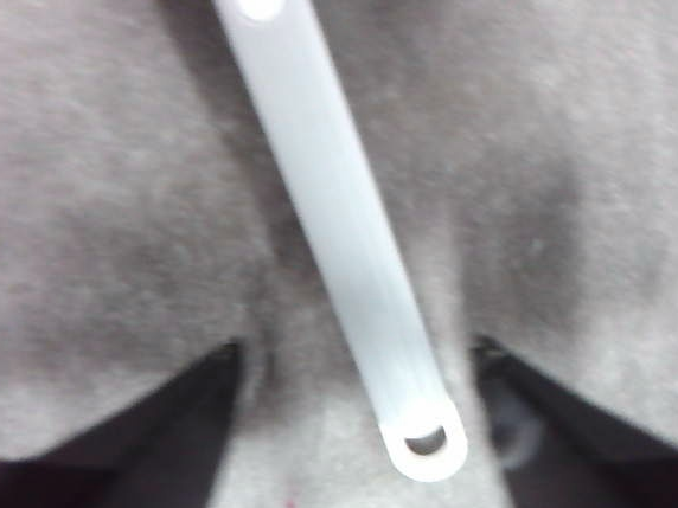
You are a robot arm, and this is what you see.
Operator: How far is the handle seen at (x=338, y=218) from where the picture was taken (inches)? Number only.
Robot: 5.0
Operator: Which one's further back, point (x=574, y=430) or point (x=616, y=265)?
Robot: point (x=616, y=265)
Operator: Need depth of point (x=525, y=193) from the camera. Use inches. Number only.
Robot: 5.6
